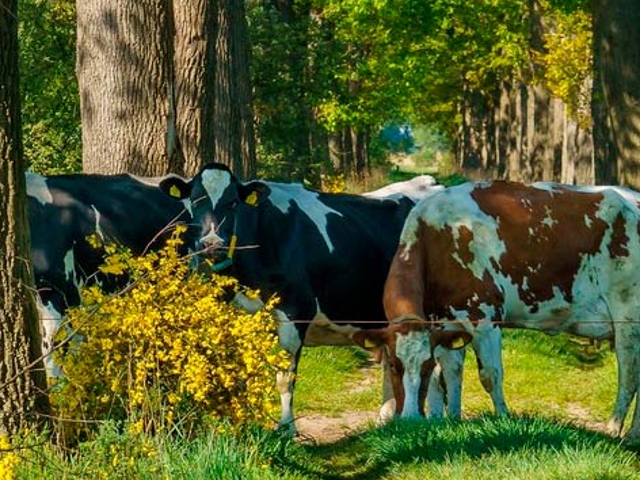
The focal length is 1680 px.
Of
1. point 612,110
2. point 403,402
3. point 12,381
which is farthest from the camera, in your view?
point 612,110

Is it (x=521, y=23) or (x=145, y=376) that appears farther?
(x=521, y=23)

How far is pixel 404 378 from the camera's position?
46.8 feet

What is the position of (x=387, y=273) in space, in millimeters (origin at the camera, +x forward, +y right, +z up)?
(15677, 627, -310)

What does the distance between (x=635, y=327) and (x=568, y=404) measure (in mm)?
2711

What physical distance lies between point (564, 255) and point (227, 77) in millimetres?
6234

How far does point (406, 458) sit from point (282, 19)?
20.8 metres

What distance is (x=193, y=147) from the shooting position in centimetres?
1596

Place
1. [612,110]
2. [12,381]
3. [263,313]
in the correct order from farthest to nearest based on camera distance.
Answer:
[612,110], [263,313], [12,381]

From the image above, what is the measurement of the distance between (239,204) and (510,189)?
2389mm

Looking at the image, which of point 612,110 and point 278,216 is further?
point 612,110

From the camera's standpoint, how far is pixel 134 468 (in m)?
9.05

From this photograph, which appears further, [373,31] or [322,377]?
[373,31]

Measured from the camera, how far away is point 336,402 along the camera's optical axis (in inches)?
674

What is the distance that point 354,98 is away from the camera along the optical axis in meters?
45.1

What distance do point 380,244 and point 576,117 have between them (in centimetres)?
2886

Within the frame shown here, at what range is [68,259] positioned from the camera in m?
14.8

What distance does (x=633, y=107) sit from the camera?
22.7 m

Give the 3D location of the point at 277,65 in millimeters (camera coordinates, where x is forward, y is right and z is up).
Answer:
(31441, -786, 3242)

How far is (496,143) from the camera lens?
188ft

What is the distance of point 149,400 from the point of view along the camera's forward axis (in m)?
10.6

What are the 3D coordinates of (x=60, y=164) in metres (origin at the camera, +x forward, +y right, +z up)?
(26.97, -4.08, 1.19)

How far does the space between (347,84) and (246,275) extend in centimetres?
3399
